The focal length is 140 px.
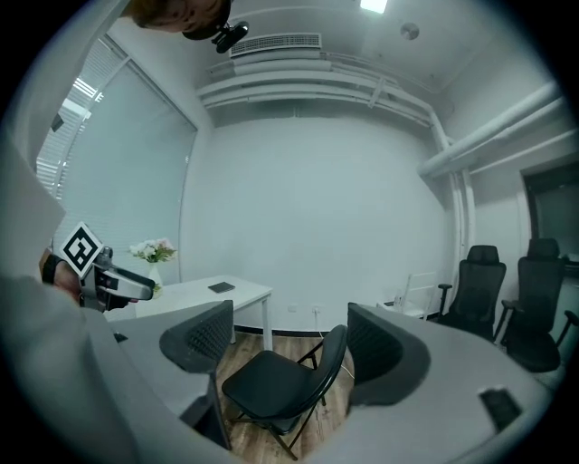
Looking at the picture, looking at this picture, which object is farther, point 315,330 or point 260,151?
point 260,151

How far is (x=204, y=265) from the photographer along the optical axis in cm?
144.9

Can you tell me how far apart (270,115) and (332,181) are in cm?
127.5

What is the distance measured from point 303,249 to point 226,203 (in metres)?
1.007

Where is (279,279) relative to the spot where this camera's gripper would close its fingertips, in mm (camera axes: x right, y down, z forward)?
(-100, 402, 1278)

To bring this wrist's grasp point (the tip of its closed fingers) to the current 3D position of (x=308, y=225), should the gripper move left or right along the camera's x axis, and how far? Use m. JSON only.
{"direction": "right", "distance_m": 0.207}

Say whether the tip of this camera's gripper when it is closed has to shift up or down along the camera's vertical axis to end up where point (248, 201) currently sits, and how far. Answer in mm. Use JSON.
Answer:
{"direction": "up", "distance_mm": 430}

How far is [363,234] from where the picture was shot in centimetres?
134.2

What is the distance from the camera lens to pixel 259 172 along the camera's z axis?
145.6 cm

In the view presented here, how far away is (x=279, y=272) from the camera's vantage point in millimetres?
1388

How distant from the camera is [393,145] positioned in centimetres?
135.5

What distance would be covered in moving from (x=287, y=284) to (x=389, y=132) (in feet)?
7.807

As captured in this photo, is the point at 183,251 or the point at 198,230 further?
the point at 198,230

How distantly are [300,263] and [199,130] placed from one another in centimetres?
198.6

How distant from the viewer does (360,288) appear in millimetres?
1319

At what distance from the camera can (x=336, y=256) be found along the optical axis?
135.3 cm

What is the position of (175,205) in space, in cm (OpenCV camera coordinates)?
(-113.2, -30.3, 110.6)

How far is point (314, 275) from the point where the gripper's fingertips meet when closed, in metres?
1.331

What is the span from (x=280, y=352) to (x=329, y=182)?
1824mm

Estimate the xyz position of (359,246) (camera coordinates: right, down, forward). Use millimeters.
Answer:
(736, 116, 1339)

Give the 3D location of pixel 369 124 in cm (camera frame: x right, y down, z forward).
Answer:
(108.6, -150.7, 139.1)

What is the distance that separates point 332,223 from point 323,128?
122.3 centimetres

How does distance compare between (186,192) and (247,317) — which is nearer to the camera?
(186,192)

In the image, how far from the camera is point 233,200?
146.0cm

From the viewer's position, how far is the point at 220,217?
146.2 cm
